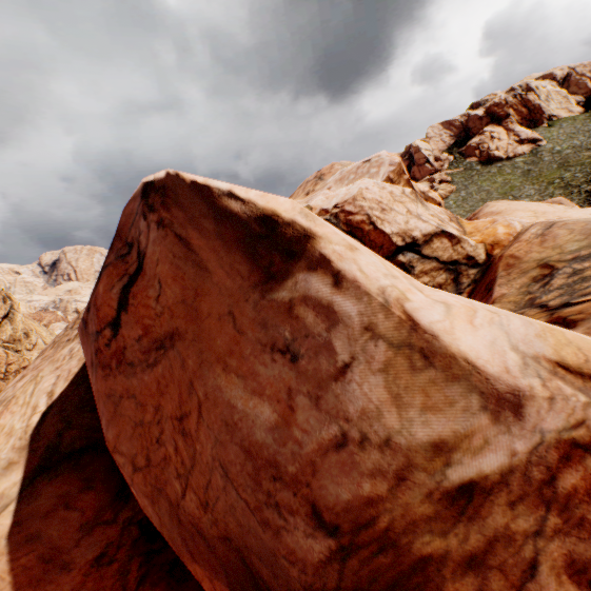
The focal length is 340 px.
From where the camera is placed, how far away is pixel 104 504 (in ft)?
30.6

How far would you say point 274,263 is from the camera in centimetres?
482

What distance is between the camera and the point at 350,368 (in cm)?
428

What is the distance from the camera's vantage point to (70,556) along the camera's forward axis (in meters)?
8.55

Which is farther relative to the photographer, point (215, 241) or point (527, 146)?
point (527, 146)

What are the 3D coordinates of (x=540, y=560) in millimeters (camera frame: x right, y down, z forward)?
(2737, 2958, 3881)

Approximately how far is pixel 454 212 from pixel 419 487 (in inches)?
2733

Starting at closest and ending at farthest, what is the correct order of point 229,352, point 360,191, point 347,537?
point 347,537, point 229,352, point 360,191

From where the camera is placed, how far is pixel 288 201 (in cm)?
499

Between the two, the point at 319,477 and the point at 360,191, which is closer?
the point at 319,477

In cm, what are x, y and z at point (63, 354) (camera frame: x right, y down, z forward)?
(-876, 221, 1275)

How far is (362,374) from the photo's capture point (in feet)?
13.9

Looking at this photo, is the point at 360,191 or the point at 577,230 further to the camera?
the point at 360,191

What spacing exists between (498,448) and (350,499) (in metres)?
1.84

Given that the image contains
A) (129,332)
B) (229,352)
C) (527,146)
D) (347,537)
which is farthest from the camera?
(527,146)

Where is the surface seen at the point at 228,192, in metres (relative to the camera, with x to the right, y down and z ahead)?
(-1.04, -1.59, 5.13)

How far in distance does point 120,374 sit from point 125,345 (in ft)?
2.41

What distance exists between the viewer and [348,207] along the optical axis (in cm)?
1762

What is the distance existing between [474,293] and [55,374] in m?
17.9

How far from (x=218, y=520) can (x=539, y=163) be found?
83.5 m

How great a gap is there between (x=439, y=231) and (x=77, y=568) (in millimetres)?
18437

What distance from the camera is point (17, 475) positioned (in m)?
9.16

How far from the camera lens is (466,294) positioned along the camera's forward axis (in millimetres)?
17353
